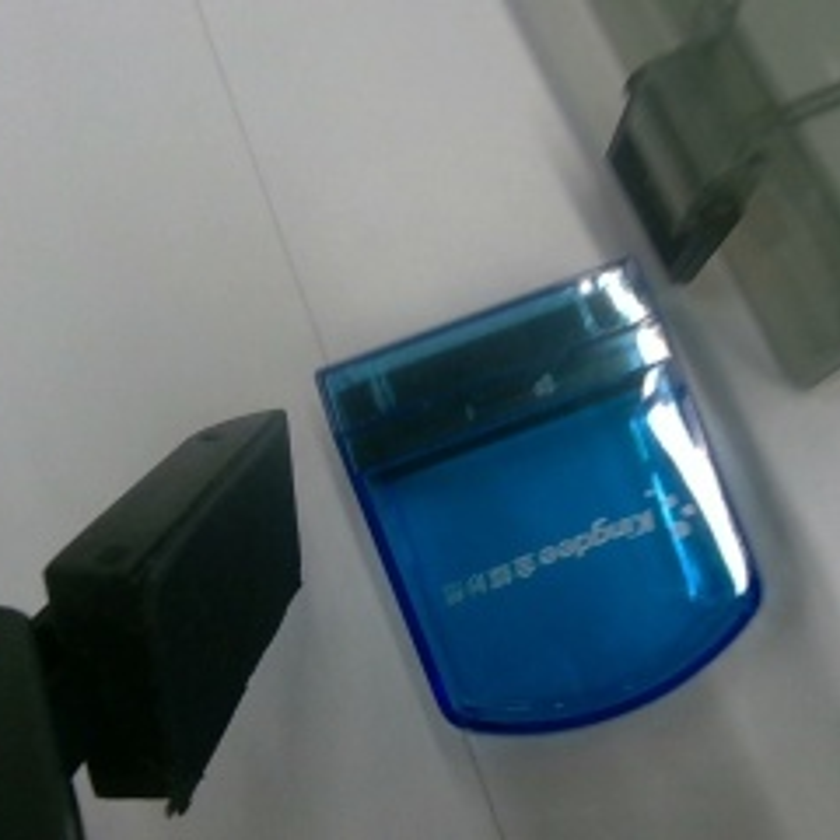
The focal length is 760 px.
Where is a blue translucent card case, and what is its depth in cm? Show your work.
Location: (540, 516)
Endpoints: (473, 314), (627, 709)
Span in the image = √((627 - 473)² + (709 - 314)²) = 424 px
Actual span ≈ 5.9 cm
Depth = focal length · actual span / span in the image = 760 · 5.9 / 424 = 10.6 cm
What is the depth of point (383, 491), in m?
0.108
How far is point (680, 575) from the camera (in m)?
0.105
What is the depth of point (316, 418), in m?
0.130
